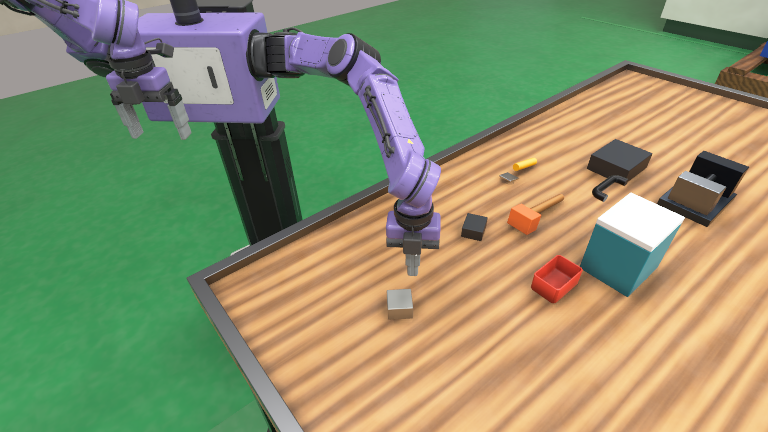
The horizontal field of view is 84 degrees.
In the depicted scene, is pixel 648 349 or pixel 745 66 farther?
pixel 745 66

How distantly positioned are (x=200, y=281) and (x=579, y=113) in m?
1.316

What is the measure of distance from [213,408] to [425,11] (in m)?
5.256

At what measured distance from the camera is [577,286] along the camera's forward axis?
90.1 centimetres

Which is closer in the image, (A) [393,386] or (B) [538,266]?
(A) [393,386]

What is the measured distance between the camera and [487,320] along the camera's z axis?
84.3 cm

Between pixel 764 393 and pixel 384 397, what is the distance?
0.634 m

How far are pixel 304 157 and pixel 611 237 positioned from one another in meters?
2.298

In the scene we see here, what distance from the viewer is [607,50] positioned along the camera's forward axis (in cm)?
420.6

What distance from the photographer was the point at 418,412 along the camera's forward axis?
0.708 metres

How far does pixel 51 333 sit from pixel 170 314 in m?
0.493

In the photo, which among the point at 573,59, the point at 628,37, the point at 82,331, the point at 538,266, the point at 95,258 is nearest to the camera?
the point at 538,266

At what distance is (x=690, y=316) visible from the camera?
2.737 ft

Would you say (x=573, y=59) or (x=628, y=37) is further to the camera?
(x=628, y=37)

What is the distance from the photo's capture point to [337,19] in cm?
533.0

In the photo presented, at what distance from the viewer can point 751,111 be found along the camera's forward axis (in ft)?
4.791

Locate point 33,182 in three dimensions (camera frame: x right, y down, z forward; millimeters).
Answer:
(-2254, -215, 2751)

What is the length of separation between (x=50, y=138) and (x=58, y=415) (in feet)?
8.081

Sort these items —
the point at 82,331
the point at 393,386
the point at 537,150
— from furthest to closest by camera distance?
1. the point at 82,331
2. the point at 537,150
3. the point at 393,386

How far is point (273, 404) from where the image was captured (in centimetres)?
70.1

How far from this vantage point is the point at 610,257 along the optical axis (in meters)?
0.864

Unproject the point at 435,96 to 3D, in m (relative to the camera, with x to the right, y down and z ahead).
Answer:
(0.425, -0.987, 3.533)

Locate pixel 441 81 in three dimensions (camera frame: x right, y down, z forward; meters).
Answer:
(0.506, -1.183, 3.764)
